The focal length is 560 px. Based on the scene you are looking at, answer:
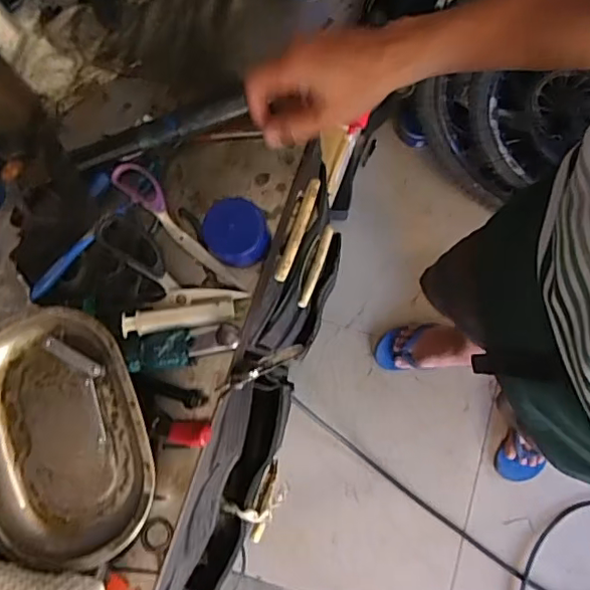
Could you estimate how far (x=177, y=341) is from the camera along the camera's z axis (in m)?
0.57

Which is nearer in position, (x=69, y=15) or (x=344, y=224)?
(x=69, y=15)

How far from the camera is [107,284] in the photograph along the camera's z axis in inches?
22.93

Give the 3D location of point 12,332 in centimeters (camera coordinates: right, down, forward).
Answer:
(-25.7, 3.0, 54.0)

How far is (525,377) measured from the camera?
0.52 m

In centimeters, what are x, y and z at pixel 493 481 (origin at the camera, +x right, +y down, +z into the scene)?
(46.5, 42.7, 134.0)

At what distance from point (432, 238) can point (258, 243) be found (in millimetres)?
931

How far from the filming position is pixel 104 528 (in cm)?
53.8

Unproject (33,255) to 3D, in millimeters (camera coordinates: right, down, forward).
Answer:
(-262, -43, 582)

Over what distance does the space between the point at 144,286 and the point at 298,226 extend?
217mm

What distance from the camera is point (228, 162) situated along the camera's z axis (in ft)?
2.05

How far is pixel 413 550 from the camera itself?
4.347 ft

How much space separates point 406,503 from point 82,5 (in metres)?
1.20

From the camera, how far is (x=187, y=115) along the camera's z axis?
61.1 cm

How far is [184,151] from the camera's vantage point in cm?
63.2

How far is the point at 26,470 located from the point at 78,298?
0.16 metres

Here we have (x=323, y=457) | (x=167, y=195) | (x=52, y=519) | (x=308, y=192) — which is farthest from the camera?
(x=323, y=457)

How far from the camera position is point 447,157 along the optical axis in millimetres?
1394

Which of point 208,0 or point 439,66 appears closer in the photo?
point 439,66

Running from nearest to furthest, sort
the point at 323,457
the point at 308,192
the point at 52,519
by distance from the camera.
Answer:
the point at 52,519 → the point at 308,192 → the point at 323,457

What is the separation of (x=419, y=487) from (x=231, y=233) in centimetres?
99.2

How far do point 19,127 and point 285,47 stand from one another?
313mm

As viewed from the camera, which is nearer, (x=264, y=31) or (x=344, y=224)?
(x=264, y=31)
